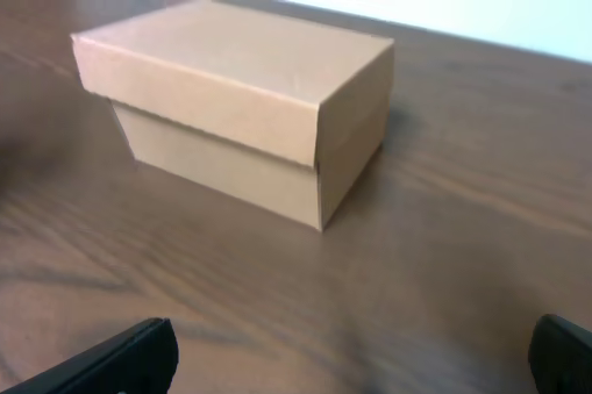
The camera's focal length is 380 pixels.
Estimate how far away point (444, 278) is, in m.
0.264
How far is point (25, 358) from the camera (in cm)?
21.7
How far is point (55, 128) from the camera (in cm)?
37.0
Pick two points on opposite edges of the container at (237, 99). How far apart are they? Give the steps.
Real span ≈ 24.0 cm
Edges: (79, 74), (381, 140)
Apparent span = √((381 − 79)² + (140 − 74)²) = 309 px
